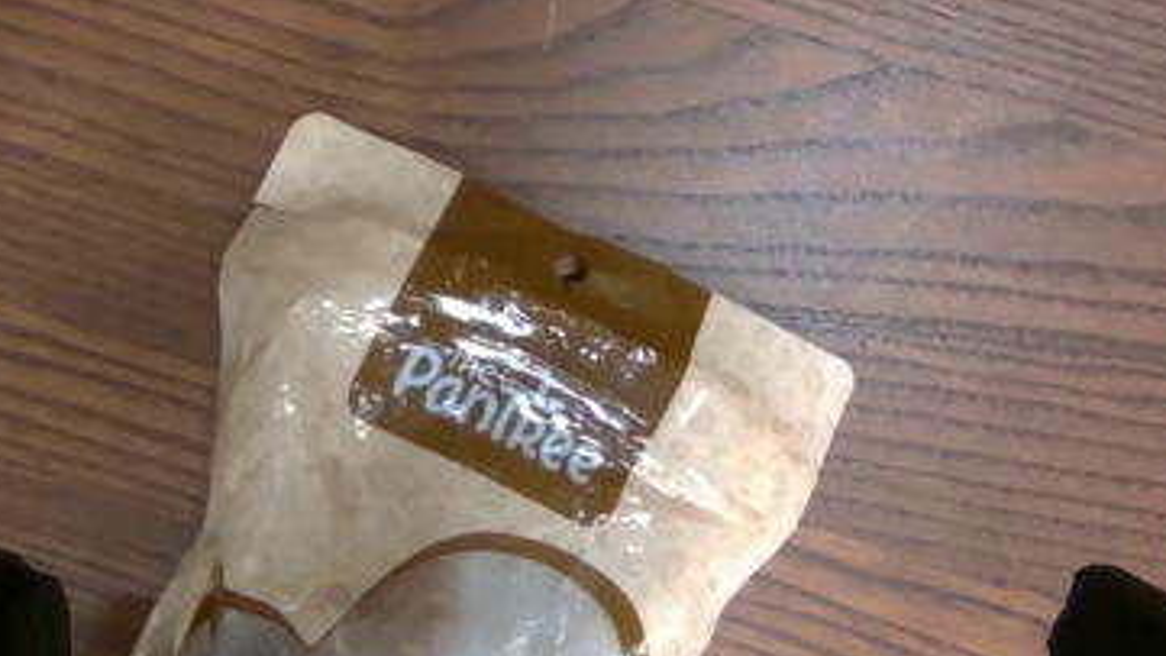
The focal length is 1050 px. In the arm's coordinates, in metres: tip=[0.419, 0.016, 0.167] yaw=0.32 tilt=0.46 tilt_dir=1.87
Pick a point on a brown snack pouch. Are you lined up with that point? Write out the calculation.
Brown snack pouch: at (524, 437)
Going straight down, the gripper lands at: (534, 389)
Error right in the image ~ -0.002 m
Error up in the image ~ -0.011 m
Image right, in the arm's axes = (cos(yaw), sin(yaw)) = (cos(0.32), sin(0.32)) = (0.949, 0.315)
Image up, in the arm's axes = (-sin(yaw), cos(yaw)) = (-0.315, 0.949)
Move = error right * image right + error up * image up = -0.002 * (0.949, 0.315) + (-0.011) * (-0.315, 0.949) = (0.002, -0.011) m
New position = tip + move = (0.419, 0.016) + (0.002, -0.011) = (0.421, 0.005) m
Length of the move = sqrt(0.002**2 + (-0.011)**2) = 0.011 m
Lined up (within 0.02 m)? 0.011 < 0.02, so yes
